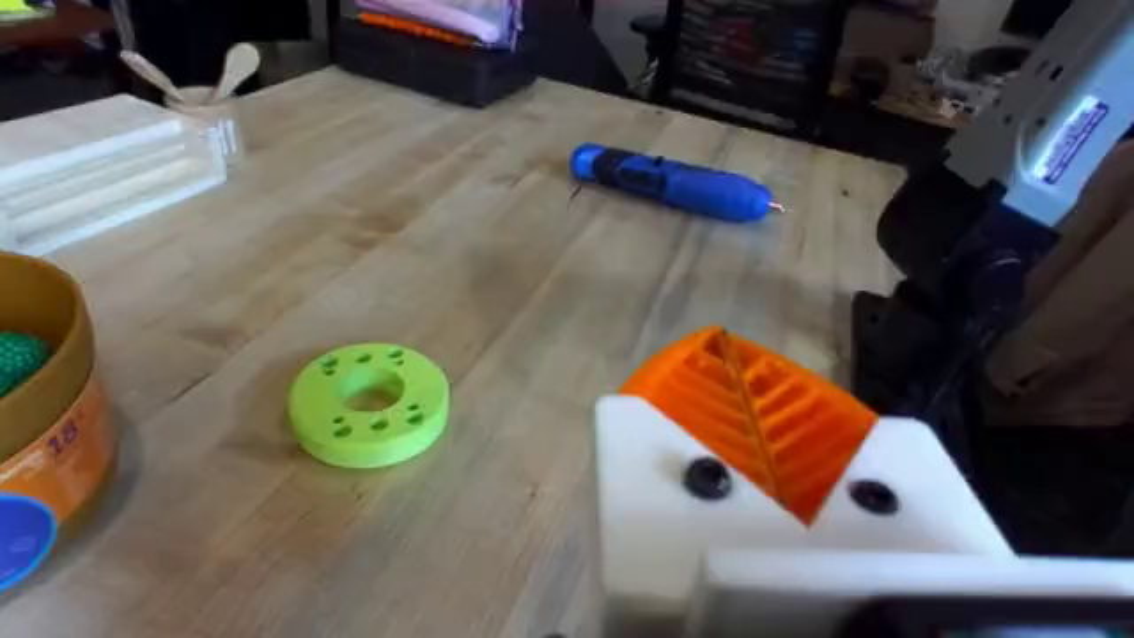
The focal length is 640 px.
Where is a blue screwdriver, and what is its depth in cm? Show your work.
Location: (674, 181)
Opposite edges: (671, 206), (681, 162)
Apparent size = sqrt((681 - 671)^2 + (206 - 162)^2) = 45 px
Actual size: about 4.6 cm
Distance = focal length * actual size / apparent size = 640 * 4.6 / 45 = 65.4 cm
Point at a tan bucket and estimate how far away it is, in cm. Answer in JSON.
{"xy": [43, 442], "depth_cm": 25.9}
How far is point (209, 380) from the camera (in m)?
0.404
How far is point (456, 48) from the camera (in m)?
0.838
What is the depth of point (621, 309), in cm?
52.7
